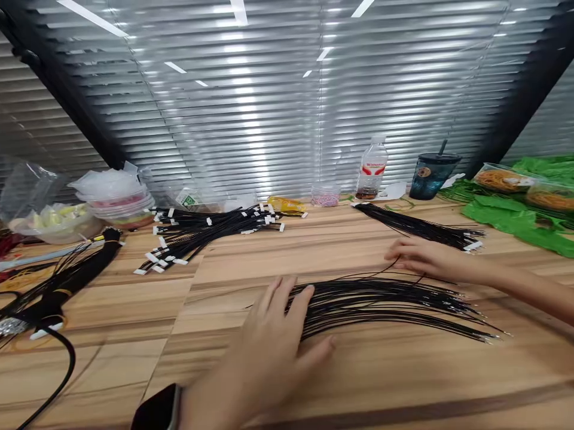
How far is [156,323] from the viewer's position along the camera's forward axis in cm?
25.9

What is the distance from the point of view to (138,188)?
18.77 inches

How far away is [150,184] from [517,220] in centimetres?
87.8

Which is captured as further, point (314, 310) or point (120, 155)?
point (120, 155)

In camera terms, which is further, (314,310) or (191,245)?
(191,245)

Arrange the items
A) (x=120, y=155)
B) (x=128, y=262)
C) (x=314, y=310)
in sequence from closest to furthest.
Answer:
(x=314, y=310), (x=128, y=262), (x=120, y=155)

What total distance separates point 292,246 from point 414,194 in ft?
1.439

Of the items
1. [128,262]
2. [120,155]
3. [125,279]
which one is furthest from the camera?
[120,155]

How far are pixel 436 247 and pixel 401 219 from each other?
0.169m

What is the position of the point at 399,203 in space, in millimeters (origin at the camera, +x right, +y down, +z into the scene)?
(315, -43, 531)

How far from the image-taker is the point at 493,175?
523 mm

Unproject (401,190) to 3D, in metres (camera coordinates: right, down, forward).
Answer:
(0.346, -0.100, 0.573)

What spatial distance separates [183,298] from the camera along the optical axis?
0.290 meters

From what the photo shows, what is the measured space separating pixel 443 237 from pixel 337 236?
0.657ft

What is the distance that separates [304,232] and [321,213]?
4.57 inches

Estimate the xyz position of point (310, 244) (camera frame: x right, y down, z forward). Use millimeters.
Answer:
(49, 79, 384)

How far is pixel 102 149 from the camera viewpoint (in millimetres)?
449

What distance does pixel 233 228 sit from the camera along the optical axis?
452mm

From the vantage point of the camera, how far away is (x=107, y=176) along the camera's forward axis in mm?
432

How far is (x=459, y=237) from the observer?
1.228 feet

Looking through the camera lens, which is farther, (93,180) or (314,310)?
(93,180)

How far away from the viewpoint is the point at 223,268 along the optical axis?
33.8cm

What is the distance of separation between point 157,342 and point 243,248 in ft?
0.675
